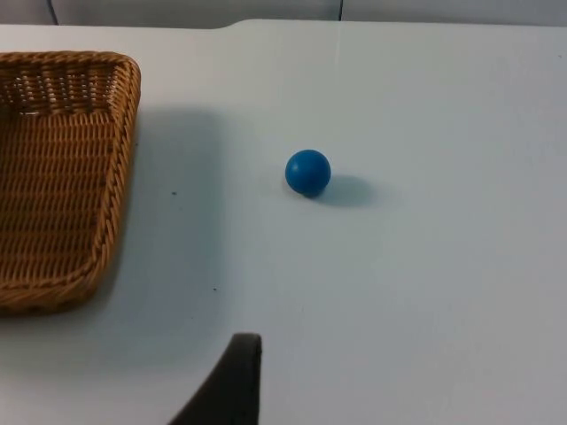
### I'd like to know the width of the ball seen at (307,171). Round it. Don't use digits.
Four centimetres.

### What's the distance between the basket seen at (53,169) and the ball seen at (307,171)? Round it. Don't use digits.
Twenty-five centimetres.

### Work out how far the ball seen at (307,171) is from the camera's viewpoint. Round it. Don't use digits.
Fifty centimetres.

